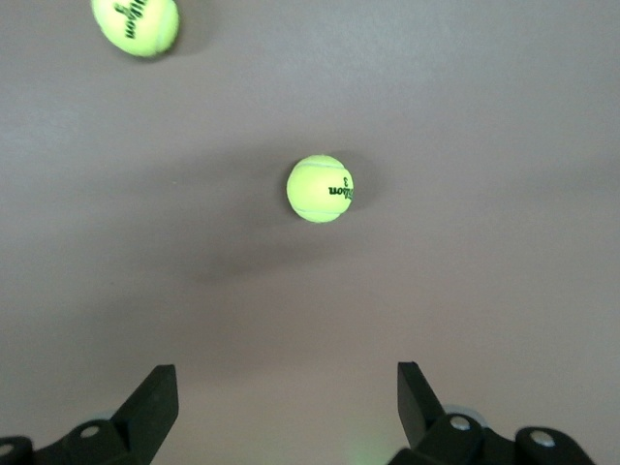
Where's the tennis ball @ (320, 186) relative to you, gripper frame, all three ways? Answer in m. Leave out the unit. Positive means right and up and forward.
(0.020, 0.082, 0.208)
